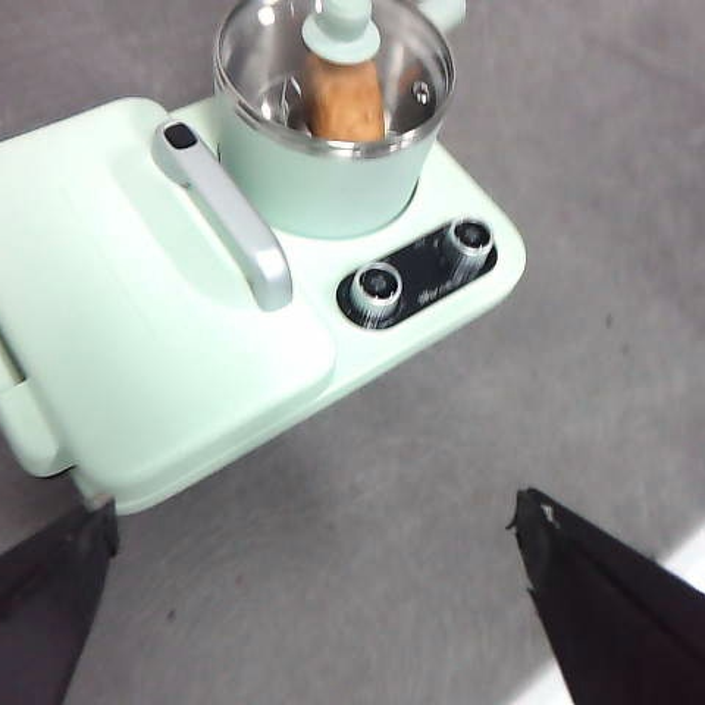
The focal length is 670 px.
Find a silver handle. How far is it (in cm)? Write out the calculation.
Position in the image: (185, 160)
Edge pixels: (163, 125), (289, 301)
Apparent size = sqrt((289 - 163)^2 + (301 - 125)^2) = 216 px
Physical size: about 13.5 cm
Depth = focal length * physical size / apparent size = 670 * 13.5 / 216 = 41.9 cm
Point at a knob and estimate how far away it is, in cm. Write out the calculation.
Position in the image: (467, 241)
Edge pixels: (459, 221), (477, 272)
Apparent size = sqrt((477 - 459)^2 + (272 - 221)^2) = 54 px
Physical size: about 3.9 cm
Depth = focal length * physical size / apparent size = 670 * 3.9 / 54 = 48.4 cm
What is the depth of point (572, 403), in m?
0.505
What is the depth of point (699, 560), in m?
0.459
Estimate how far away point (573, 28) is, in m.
0.713
